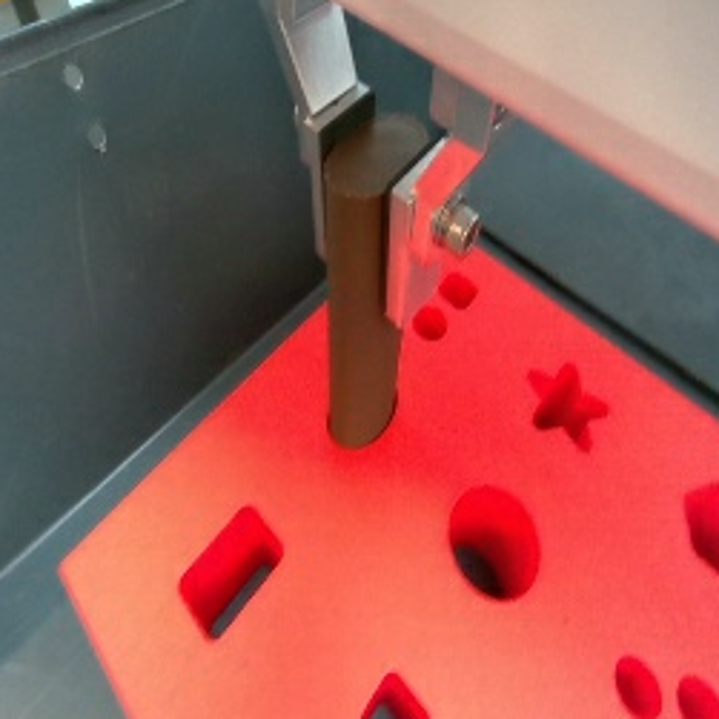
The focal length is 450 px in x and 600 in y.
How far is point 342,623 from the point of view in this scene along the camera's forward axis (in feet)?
0.527

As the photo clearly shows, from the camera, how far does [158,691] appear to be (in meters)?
0.148

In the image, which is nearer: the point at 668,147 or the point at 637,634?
the point at 668,147

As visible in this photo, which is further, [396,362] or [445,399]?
[445,399]

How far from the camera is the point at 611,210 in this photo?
0.298 metres

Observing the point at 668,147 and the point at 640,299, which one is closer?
the point at 668,147

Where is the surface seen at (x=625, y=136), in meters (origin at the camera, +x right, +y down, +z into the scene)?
(0.040, -0.025, 0.067)

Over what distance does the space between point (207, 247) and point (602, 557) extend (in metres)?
0.225

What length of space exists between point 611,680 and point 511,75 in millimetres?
155

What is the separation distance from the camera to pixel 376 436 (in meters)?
0.194

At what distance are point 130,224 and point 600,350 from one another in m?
0.241

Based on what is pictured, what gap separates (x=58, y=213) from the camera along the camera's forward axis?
198 millimetres

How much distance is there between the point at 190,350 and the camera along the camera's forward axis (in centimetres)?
26.2

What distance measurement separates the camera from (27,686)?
0.626 feet

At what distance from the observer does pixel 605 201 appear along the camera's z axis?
300 mm

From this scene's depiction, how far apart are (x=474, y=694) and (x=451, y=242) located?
11.4 centimetres

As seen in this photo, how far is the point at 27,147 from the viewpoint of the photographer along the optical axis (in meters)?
0.184

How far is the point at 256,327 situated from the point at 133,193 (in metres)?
0.098

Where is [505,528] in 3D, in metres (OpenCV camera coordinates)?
(0.064, 0.055, 0.196)

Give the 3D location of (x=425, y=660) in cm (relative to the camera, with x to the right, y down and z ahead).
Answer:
(2.3, 7.9, 15.5)

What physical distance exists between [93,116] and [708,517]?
1.005 feet

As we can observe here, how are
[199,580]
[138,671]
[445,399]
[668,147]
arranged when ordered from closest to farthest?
[668,147] → [138,671] → [199,580] → [445,399]

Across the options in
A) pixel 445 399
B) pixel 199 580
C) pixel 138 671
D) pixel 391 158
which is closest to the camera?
pixel 391 158
